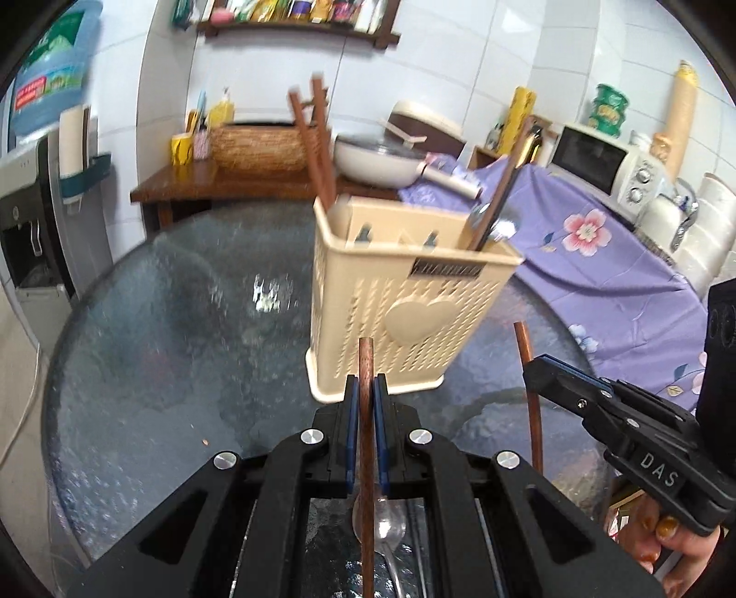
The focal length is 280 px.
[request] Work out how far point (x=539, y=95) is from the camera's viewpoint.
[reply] 33.2 inches.
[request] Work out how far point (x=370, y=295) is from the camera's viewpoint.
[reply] 6.5 inches.
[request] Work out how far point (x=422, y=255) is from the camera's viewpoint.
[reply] 6.0 inches.
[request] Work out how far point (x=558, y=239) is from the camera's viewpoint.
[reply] 27.3 inches.
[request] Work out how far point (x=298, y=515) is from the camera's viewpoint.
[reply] 2.1 inches.
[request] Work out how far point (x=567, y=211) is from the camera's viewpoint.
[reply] 27.1 inches.
